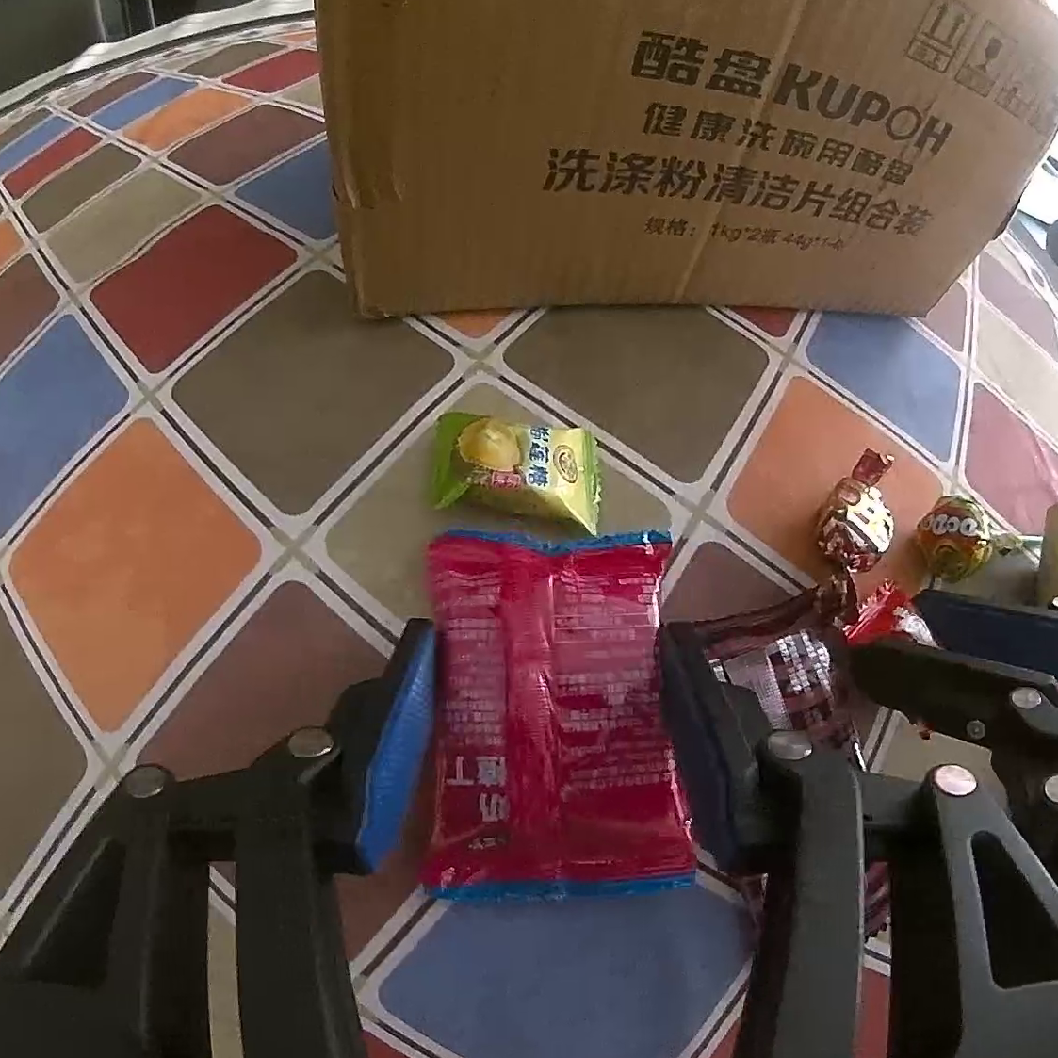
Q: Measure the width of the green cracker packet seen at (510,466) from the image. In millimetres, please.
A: 21 millimetres
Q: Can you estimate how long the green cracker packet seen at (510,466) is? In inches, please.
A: 1.6 inches
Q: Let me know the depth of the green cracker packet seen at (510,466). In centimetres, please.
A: 13.2 centimetres
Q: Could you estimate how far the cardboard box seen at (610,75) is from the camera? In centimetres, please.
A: 10.4 centimetres
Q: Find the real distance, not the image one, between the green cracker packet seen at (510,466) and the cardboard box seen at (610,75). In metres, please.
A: 0.093 metres
